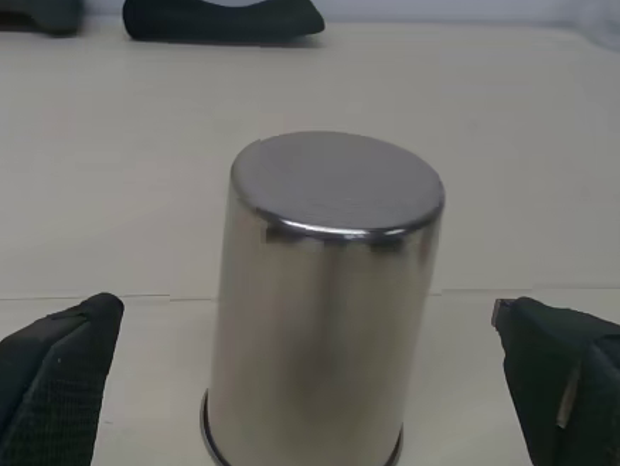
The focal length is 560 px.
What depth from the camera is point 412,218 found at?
11.7 cm

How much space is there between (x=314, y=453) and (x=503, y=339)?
6.1cm

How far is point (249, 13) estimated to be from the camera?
1.542 ft

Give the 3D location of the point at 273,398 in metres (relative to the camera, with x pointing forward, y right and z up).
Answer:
(0.129, -0.009, -0.039)

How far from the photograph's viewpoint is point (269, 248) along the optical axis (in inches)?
4.50

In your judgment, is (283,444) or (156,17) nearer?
(283,444)

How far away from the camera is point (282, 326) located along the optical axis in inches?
4.72

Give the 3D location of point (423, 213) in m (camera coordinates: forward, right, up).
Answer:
(0.119, 0.023, 0.004)

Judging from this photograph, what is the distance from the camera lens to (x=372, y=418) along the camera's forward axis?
0.136m

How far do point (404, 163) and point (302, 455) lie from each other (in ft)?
0.247

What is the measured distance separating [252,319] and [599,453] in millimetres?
73

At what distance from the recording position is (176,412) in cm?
15.7

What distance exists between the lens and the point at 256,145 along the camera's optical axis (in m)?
0.138

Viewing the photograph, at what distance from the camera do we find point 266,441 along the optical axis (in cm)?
13.6

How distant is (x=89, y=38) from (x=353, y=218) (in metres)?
0.404

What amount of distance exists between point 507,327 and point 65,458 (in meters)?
0.072

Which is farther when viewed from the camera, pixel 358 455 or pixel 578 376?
pixel 358 455

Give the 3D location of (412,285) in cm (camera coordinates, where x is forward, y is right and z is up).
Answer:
(12.4, 2.2, -1.2)

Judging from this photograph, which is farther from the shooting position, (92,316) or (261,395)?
(261,395)

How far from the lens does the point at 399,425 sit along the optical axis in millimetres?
156

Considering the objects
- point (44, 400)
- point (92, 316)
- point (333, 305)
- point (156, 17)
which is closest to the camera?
point (44, 400)

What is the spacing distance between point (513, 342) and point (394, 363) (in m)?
0.043

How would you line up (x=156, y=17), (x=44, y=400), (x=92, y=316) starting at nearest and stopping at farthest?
(x=44, y=400) < (x=92, y=316) < (x=156, y=17)
